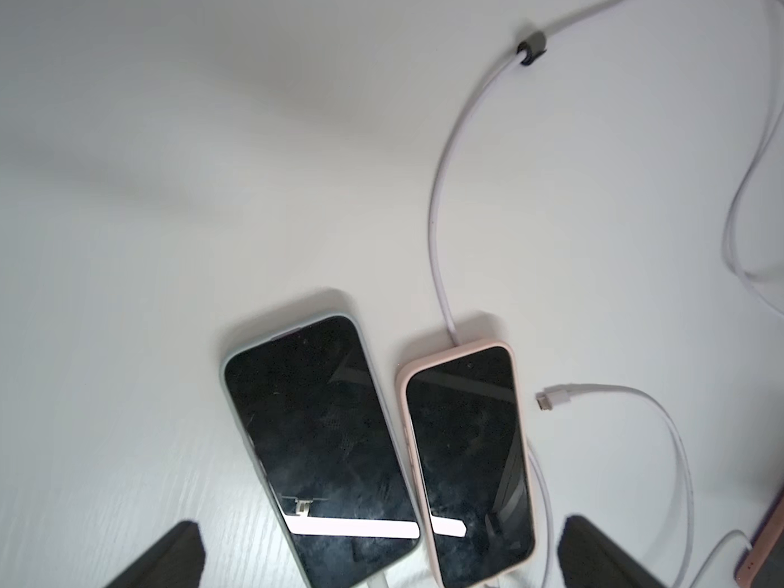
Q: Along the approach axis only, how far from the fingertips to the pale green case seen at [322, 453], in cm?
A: roughly 9.2 cm
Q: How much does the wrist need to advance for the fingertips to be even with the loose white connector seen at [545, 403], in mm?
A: roughly 145 mm
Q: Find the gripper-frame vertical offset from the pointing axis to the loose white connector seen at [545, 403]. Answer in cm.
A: down: 7.9 cm
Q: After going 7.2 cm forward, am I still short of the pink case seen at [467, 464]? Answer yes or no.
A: yes
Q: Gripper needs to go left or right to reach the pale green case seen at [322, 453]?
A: left
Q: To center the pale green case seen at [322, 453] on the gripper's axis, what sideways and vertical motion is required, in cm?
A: left: 3.5 cm / down: 6.8 cm
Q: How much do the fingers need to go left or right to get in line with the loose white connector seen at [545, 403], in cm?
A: right: 11.1 cm
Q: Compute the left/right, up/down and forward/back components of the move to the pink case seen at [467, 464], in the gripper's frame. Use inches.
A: right: 2.0 in / down: 3.8 in / forward: 4.3 in
